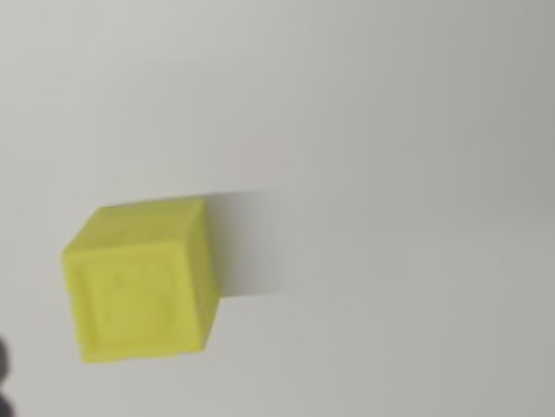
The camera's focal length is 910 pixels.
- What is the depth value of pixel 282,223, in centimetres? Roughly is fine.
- Roughly 45 centimetres from the viewpoint.
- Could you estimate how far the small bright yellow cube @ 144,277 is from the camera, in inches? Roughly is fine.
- 16 inches.
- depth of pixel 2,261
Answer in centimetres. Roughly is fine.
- It's about 47 centimetres away.
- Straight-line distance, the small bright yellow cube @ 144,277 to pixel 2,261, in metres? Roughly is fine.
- 0.10 metres
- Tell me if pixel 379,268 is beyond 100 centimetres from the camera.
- no
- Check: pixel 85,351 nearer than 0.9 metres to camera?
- yes
